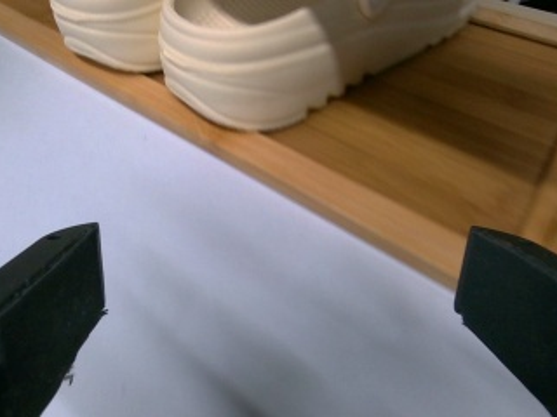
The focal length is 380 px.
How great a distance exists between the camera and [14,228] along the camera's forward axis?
0.530 ft

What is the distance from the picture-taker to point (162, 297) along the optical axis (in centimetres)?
14.7

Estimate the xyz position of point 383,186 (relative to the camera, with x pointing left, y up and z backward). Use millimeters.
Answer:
(-49, 10, -183)

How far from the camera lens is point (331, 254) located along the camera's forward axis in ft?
0.541

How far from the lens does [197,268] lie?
0.509 ft

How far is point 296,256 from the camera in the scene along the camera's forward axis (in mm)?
163

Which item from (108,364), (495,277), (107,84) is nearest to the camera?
(495,277)

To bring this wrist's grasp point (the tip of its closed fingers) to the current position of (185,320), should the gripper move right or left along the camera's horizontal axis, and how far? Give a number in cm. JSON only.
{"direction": "left", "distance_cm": 3.3}

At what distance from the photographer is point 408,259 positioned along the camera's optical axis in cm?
16.1

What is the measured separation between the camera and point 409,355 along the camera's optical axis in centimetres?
14.2

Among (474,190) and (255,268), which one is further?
(474,190)

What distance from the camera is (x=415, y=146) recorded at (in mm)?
201

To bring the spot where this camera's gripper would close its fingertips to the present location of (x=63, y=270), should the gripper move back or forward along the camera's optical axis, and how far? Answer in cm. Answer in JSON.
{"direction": "back", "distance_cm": 4.6}

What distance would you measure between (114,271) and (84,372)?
0.040m

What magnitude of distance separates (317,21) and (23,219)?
16.4cm

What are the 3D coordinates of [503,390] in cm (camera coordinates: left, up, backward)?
(-7.7, -6.2, -13.7)

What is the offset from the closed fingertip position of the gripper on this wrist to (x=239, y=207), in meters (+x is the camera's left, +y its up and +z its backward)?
(0.016, 0.007, -0.063)

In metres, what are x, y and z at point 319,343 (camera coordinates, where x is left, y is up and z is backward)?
(-0.015, -0.050, -0.142)

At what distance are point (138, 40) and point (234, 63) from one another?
74 mm

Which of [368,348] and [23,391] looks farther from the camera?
[368,348]

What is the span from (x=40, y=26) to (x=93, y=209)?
0.175 meters

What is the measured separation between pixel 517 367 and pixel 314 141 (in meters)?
0.141

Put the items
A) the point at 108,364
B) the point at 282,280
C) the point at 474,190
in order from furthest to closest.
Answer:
the point at 474,190 → the point at 282,280 → the point at 108,364

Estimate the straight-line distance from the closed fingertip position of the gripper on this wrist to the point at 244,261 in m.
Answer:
0.050

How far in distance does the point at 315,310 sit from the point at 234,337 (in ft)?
0.110

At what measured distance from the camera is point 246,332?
142 millimetres

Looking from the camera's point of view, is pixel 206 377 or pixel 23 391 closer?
pixel 23 391
